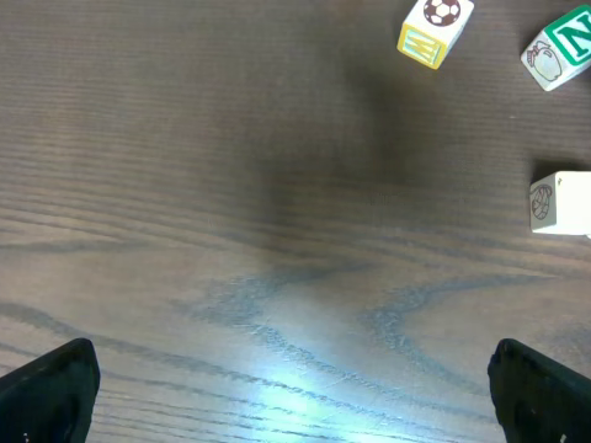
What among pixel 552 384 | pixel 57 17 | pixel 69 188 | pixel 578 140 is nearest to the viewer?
pixel 552 384

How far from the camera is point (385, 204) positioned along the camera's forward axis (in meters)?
0.250

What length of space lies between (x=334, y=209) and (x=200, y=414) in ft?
0.495

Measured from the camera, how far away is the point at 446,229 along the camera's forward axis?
0.244 metres

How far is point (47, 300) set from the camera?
0.264 m

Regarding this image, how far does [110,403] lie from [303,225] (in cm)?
16.6

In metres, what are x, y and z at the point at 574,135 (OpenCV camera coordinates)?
(0.170, -0.052, 0.244)

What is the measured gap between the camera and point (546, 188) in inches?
8.76

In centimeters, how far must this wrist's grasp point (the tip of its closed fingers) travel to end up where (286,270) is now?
15.5

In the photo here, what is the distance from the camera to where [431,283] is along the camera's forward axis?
0.788 ft

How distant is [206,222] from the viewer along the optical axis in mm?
260

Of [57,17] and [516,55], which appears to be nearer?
[516,55]

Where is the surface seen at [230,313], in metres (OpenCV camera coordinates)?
(-0.041, 0.057, 0.250)

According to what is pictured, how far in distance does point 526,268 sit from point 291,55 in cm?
20.0

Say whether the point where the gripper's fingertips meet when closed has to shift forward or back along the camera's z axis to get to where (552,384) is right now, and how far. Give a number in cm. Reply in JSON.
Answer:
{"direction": "back", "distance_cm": 2.2}

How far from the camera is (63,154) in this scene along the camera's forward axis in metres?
0.278

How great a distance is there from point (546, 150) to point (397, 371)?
0.529 feet

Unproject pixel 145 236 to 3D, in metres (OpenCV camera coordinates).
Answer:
(-0.099, 0.010, 0.263)

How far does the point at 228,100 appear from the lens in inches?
10.66

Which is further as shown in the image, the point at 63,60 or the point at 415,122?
the point at 63,60

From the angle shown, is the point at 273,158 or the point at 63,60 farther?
the point at 63,60

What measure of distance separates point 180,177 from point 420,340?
18.3 cm

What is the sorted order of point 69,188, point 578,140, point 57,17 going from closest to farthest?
point 578,140, point 69,188, point 57,17

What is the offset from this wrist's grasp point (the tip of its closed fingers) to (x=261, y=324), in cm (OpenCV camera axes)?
(-1.9, 3.0, 15.2)

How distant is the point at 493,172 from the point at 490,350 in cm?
10.6

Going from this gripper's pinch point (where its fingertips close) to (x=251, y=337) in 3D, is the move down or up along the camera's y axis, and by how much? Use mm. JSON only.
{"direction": "down", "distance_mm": 38}

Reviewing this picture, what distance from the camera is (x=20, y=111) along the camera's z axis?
0.939 ft
